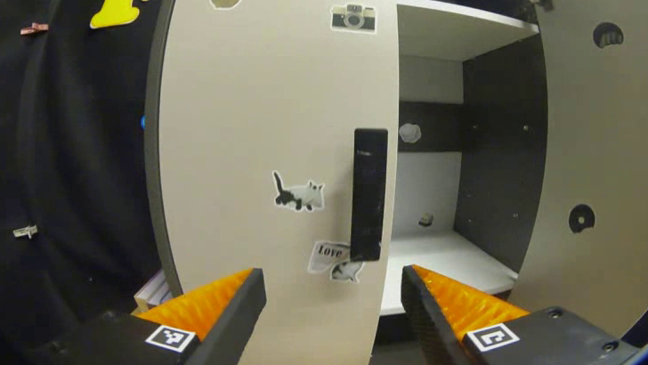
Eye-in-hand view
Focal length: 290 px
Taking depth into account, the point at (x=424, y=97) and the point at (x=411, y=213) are 29.8 cm apart.
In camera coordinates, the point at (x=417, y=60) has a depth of 55.7 cm.
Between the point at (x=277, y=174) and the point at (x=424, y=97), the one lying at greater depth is the point at (x=424, y=97).
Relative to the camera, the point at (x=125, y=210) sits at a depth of 62.5 cm.
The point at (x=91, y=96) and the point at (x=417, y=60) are 83.7 cm apart.
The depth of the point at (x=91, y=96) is 53.1 cm.
